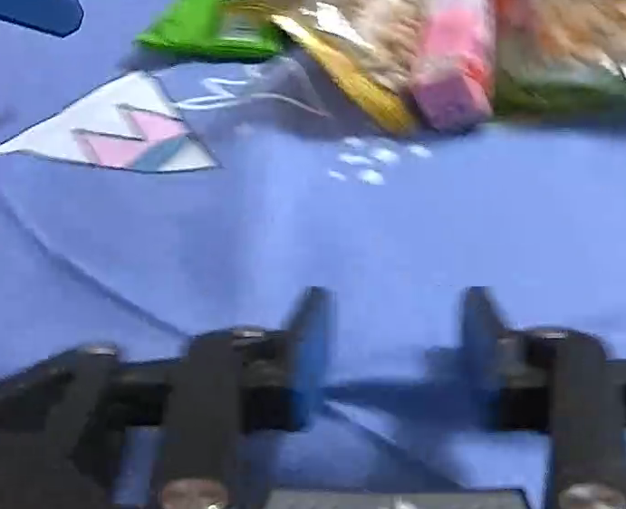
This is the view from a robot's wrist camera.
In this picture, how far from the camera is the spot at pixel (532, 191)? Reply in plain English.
It's 228 millimetres away.
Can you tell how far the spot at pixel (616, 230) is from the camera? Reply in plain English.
It's 208 millimetres away.
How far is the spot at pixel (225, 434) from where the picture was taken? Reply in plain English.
Somewhere near 75 millimetres.
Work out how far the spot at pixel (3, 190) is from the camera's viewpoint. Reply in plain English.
Estimated at 252 millimetres.
